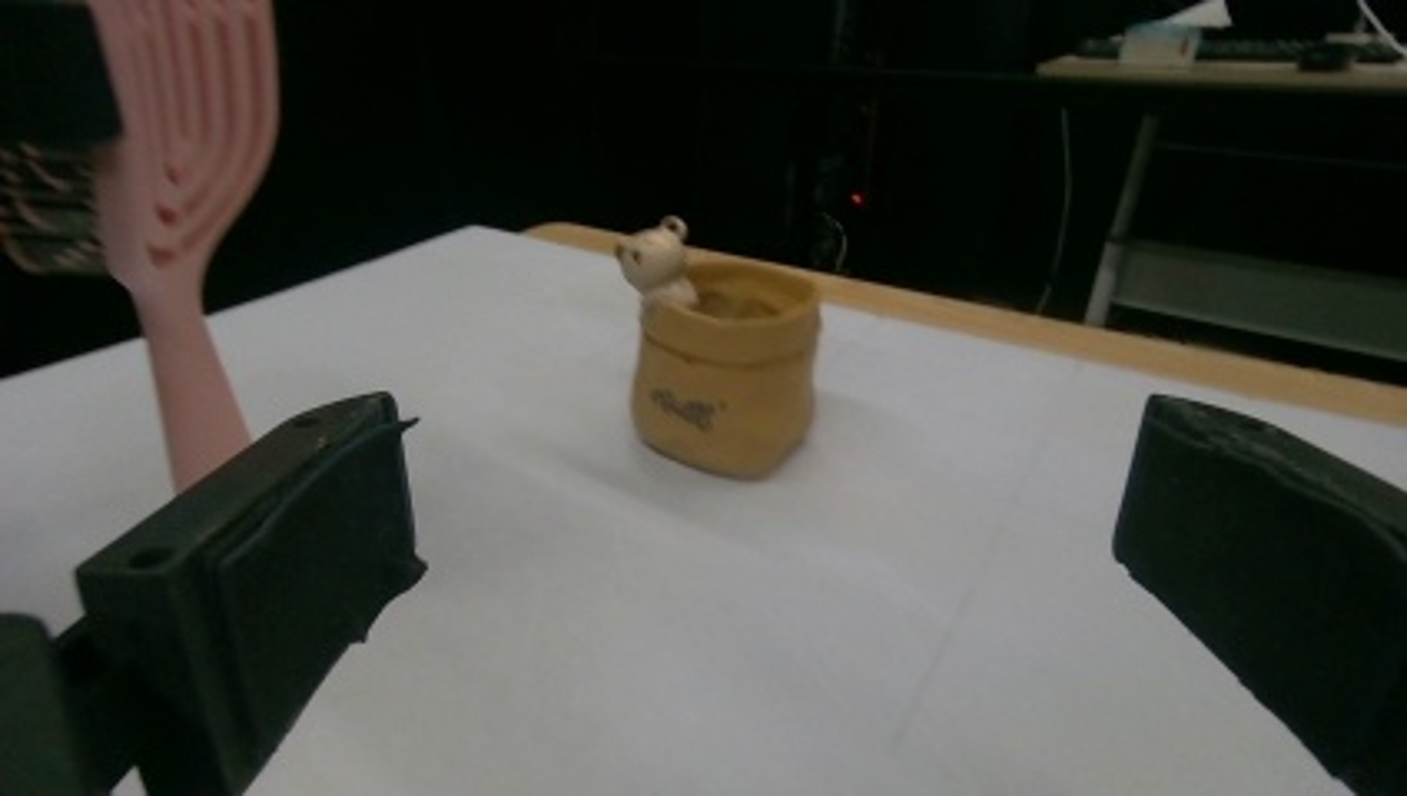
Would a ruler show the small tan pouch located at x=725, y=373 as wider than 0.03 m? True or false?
True
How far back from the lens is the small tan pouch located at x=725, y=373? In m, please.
~0.294 m
